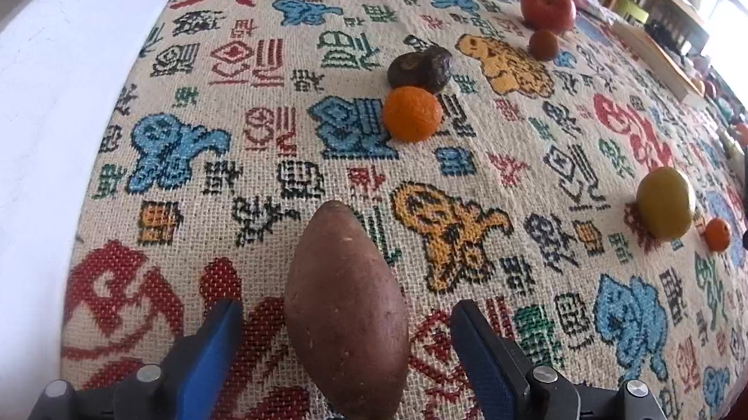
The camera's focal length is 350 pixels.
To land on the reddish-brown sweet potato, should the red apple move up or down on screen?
down
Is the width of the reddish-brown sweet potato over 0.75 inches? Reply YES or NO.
YES.
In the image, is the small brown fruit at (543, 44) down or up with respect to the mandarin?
up
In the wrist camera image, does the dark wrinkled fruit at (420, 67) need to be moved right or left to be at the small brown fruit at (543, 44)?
right
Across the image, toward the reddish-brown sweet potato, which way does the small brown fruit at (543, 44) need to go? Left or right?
left
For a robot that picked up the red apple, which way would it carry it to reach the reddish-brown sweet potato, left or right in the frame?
left
